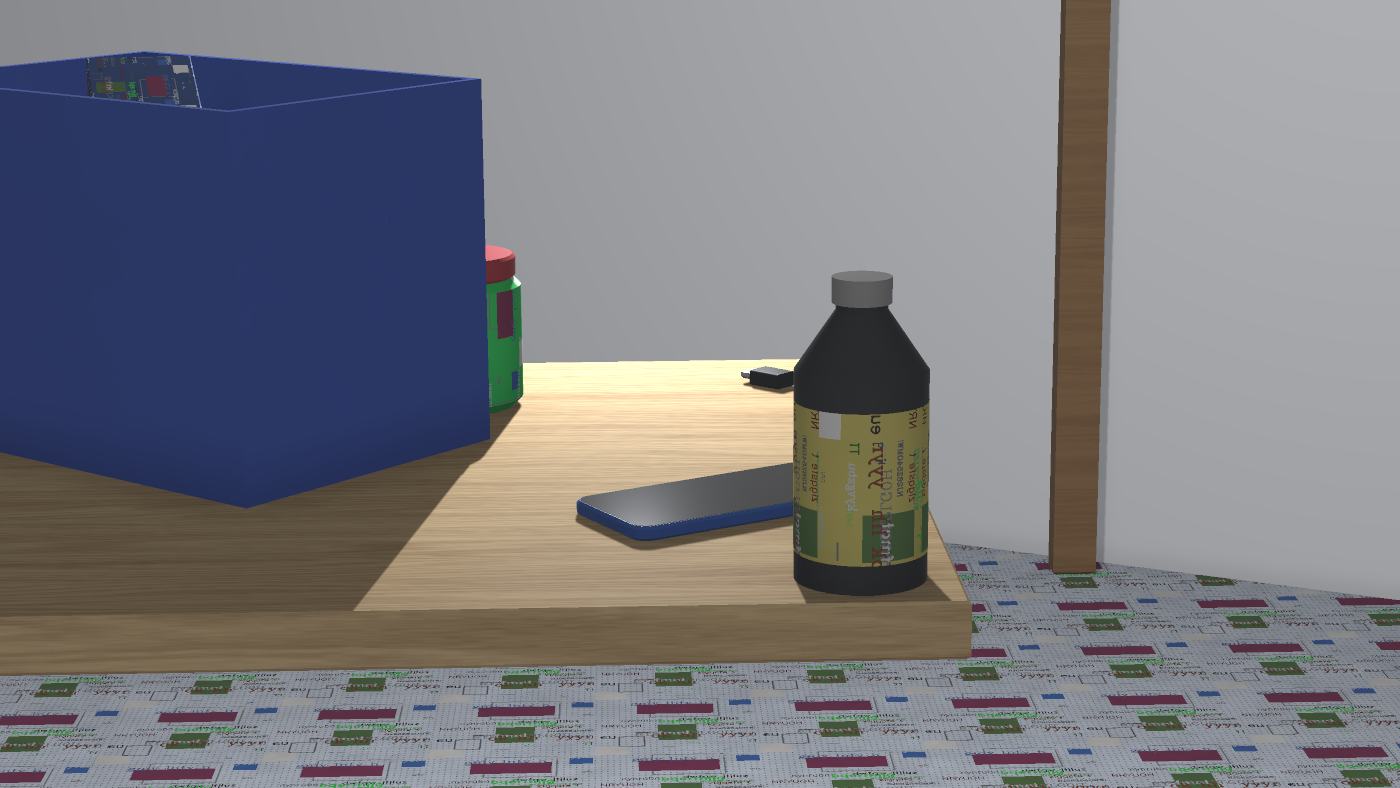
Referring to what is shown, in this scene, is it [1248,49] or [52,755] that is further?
[1248,49]

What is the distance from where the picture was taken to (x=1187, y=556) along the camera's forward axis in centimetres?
439.5

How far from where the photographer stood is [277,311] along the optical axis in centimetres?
148.9

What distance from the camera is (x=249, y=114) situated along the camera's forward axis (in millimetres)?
1454

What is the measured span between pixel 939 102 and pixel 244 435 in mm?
3059

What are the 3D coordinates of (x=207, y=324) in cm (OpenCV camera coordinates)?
(-27.1, -3.8, 148.3)

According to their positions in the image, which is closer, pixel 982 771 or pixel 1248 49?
pixel 982 771

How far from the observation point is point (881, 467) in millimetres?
1309

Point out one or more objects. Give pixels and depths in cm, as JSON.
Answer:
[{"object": "plug", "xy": [769, 377], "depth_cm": 177.3}, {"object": "bottle", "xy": [861, 448], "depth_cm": 130.6}]

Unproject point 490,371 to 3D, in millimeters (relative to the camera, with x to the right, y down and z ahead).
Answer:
(-132, -14, 1697)

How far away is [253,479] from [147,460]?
3.21 inches

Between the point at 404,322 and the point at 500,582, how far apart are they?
270 mm

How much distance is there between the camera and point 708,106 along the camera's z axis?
4.623 m

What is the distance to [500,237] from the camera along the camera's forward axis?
4867 mm

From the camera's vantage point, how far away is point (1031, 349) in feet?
14.582

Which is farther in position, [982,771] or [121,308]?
[982,771]

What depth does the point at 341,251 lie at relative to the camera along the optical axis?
1523 mm

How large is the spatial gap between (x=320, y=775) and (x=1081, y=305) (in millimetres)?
1491
